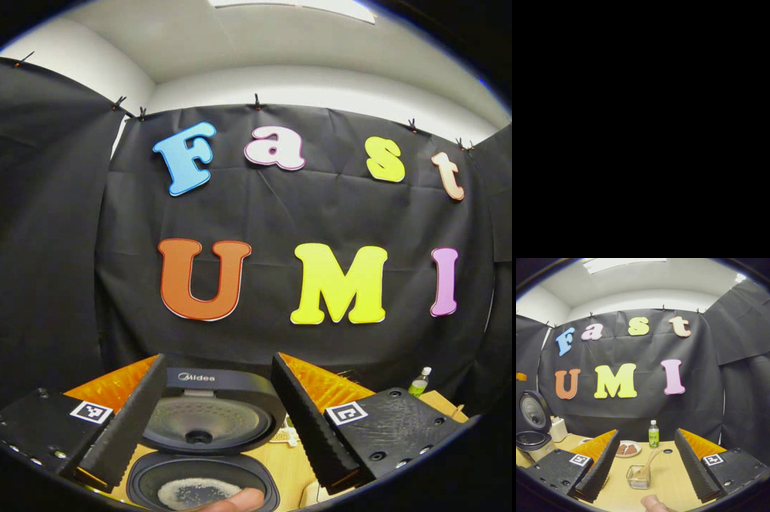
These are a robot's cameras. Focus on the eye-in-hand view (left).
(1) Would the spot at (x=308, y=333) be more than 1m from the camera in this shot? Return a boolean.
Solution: False
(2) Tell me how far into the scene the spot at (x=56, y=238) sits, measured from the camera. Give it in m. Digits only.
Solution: 0.53
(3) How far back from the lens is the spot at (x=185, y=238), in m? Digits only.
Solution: 0.75
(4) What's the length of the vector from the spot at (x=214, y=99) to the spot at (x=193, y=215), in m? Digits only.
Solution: 0.78
